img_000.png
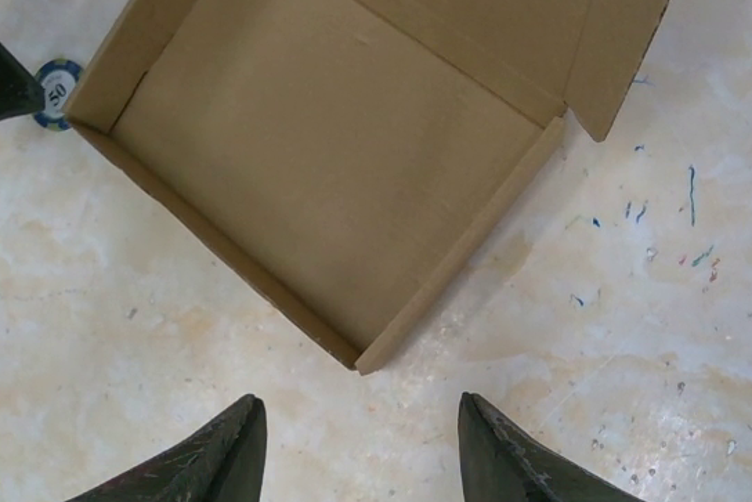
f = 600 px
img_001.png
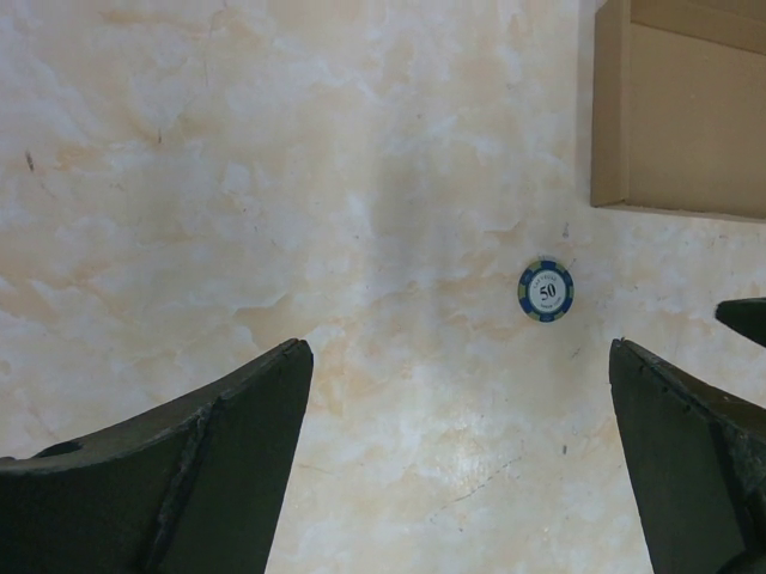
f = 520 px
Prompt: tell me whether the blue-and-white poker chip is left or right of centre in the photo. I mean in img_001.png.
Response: right

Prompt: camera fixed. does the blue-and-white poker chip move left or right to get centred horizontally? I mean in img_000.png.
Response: right

